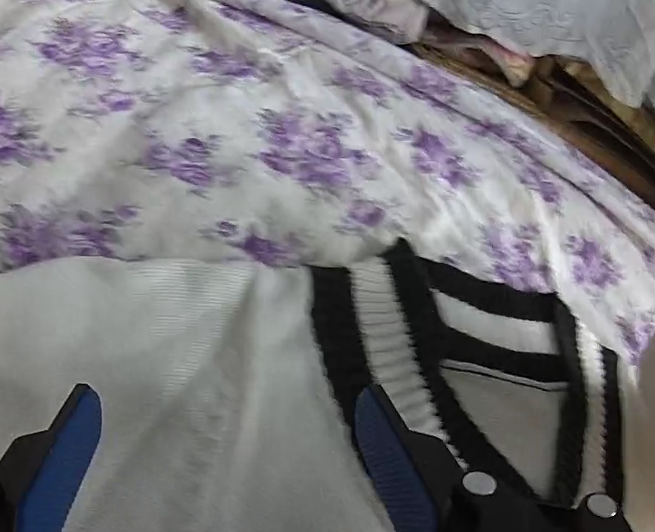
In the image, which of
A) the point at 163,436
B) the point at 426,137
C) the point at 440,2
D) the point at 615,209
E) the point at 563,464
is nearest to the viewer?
the point at 163,436

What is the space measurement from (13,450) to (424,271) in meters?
0.21

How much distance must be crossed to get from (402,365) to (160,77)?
219 mm

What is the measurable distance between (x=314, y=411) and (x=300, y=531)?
46 mm

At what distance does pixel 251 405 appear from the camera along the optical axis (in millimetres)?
153

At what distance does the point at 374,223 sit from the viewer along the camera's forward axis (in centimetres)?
26.0

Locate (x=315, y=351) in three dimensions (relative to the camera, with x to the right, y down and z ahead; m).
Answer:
(-0.004, 0.034, 0.181)

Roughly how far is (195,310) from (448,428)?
0.387ft

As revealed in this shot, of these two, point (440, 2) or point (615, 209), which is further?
point (440, 2)

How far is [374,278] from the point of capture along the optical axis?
0.22 meters

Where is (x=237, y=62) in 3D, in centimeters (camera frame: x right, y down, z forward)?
(-5.6, -14.1, 28.9)

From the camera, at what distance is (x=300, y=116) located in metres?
0.28

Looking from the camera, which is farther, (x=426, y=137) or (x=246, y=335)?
(x=426, y=137)

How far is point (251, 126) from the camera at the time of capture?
0.26 m

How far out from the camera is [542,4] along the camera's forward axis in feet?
1.35

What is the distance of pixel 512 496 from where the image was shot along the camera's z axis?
0.07 metres

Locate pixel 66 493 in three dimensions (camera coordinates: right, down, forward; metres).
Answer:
(-0.049, 0.045, 0.070)

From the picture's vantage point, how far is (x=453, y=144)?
0.32 m

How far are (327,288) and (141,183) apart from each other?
0.336ft

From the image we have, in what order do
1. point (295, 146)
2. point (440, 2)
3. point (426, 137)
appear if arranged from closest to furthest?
point (295, 146), point (426, 137), point (440, 2)

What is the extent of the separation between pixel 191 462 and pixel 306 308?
83 mm

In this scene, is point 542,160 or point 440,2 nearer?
point 542,160

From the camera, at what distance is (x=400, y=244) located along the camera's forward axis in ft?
0.81
